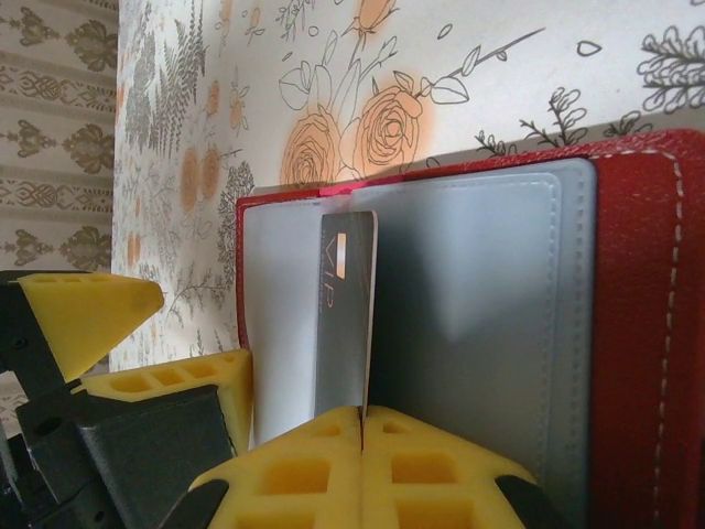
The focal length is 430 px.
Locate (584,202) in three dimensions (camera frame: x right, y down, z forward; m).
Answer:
(0.035, -0.009, 0.065)

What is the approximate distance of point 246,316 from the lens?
0.176 m

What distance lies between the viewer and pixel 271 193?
0.519ft

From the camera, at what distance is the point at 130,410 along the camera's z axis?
4.53 inches

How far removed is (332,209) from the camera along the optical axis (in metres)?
0.122

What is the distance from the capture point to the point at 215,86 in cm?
22.7

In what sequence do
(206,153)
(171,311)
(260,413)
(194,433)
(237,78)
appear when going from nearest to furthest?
1. (194,433)
2. (260,413)
3. (237,78)
4. (206,153)
5. (171,311)

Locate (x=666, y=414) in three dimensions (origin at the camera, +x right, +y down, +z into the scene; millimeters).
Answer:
(42, 20, 57)

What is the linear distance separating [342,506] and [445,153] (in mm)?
73

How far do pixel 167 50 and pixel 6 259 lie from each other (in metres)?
0.413

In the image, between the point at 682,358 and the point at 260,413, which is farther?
the point at 260,413

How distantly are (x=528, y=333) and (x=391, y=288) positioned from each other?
37 mm

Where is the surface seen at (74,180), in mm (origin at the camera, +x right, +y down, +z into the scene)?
(-386, -115, 584)

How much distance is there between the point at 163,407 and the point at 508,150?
0.111 meters

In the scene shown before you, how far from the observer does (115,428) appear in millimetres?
111

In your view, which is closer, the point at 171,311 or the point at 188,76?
the point at 188,76

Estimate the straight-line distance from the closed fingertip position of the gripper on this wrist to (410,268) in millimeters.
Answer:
36

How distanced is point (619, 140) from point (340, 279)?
0.225 ft

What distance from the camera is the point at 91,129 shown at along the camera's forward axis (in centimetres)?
59.3

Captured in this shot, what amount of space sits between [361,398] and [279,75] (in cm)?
12.9

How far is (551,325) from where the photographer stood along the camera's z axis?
0.069m

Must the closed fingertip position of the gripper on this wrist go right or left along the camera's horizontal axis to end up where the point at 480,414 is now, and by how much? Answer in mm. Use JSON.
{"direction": "right", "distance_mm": 22}

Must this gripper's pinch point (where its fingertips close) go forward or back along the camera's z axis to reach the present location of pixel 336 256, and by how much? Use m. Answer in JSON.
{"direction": "forward", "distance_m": 0.021}

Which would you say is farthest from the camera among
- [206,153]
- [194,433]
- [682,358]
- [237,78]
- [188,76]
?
[188,76]

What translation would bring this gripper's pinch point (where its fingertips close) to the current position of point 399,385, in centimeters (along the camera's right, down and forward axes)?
(0.9, -0.7, 0.7)

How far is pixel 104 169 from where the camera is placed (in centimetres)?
60.4

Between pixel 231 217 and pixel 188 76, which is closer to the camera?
pixel 231 217
